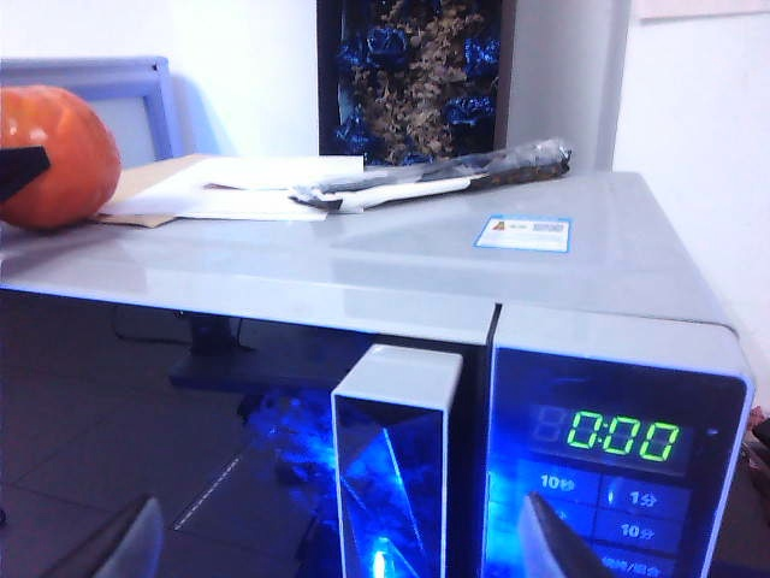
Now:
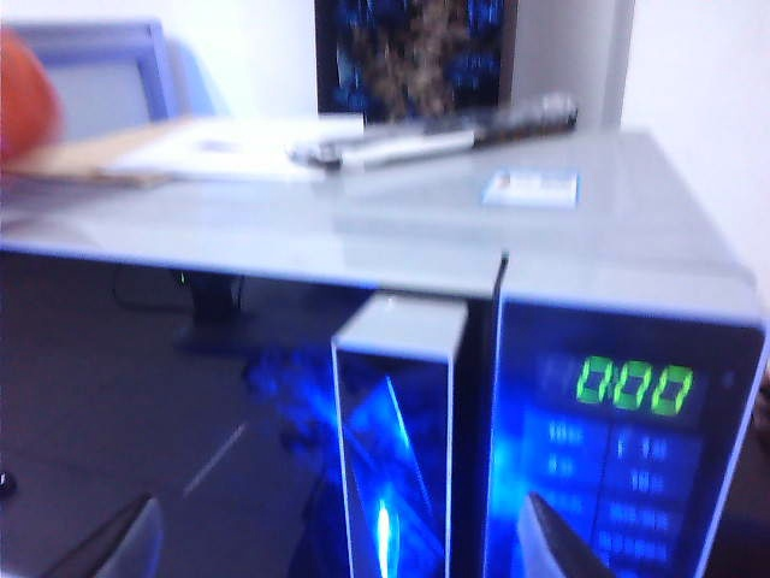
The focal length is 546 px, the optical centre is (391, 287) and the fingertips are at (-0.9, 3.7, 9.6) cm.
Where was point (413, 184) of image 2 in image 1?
[410, 227]
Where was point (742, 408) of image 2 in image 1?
[728, 458]
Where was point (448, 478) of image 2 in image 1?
[442, 527]
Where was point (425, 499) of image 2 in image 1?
[419, 545]
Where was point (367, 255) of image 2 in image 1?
[366, 303]
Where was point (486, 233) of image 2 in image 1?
[480, 280]
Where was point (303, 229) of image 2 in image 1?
[304, 272]
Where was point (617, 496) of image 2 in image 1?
[609, 545]
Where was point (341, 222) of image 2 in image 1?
[340, 267]
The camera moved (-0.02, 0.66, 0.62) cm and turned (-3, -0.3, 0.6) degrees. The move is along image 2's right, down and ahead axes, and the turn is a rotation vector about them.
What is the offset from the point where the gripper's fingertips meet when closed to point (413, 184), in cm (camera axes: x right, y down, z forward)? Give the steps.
Match in image 1: (410, 227)
Lens distortion: small
Corrected for the turn = (410, 227) rotated by (3, 0.3, -0.6) degrees = (412, 198)
Parallax in y = 198 − 184 = 14 px
Pixels from centre = 198 − 287 = -89 px
Depth = (focal length × move down − pixels from centre × move ahead) ÷ parallax = (546 × 0.66 − (-89) × 0.62) ÷ 14 = (360.36 − (-55.18)) ÷ 14 = 415.54 ÷ 14 = 29.7 cm
Right of the camera = (x − centre x) × depth ÷ focal length = (413 − 391) × 29.7 ÷ 546 = 1.2 cm
Down from the camera = (y − centre y) × depth ÷ focal length = (184 − 287) × 29.7 ÷ 546 = -5.6 cm
Offset = (right, down, depth) − fingertips = (1.2, -5.6, 29.7) − (-0.9, 3.7, 9.6) = (2.1, -9.3, 20.1) cm
If I closed now, would that point be between the fingertips? no
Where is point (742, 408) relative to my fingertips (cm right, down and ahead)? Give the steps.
Match in image 1: (728, 458)
Lens distortion: small
Corrected for the turn = (728, 458) rotated by (3, 0.3, -0.6) degrees = (729, 424)
Parallax in y = 424 − 408 = 16 px
Pixels from centre = 424 − 287 = 137 px
Depth = (focal length × move down − pixels from centre × move ahead) ÷ parallax = (546 × 0.66 − 137 × 0.62) ÷ 16 = (360.36 − 84.94) ÷ 16 = 275.42 ÷ 16 = 17.2 cm
Right of the camera = (x − centre x) × depth ÷ focal length = (742 − 391) × 17.2 ÷ 546 = 11.1 cm
Down from the camera = (y − centre y) × depth ÷ focal length = (408 − 287) × 17.2 ÷ 546 = 3.8 cm
Offset = (right, down, depth) − fingertips = (11.1, 3.8, 17.2) − (-0.9, 3.7, 9.6) = (12.0, 0.1, 7.6) cm
If I closed now, would that point be between the fingertips? no
